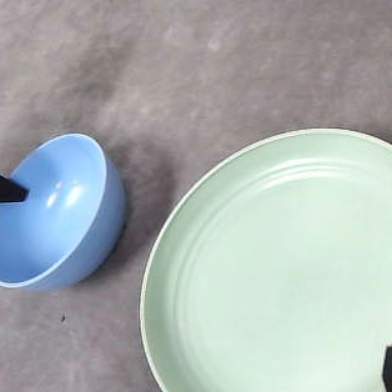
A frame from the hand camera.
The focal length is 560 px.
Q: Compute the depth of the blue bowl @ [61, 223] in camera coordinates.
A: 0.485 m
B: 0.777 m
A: A
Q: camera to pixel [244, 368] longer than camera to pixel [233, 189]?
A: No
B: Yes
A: A
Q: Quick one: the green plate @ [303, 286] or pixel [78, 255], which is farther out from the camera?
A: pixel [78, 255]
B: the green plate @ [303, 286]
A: A
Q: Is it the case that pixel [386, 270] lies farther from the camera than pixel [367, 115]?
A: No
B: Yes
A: A
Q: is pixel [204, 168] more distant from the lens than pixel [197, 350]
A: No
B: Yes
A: B
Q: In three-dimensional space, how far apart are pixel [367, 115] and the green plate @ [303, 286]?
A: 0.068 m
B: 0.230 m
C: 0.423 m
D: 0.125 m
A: D
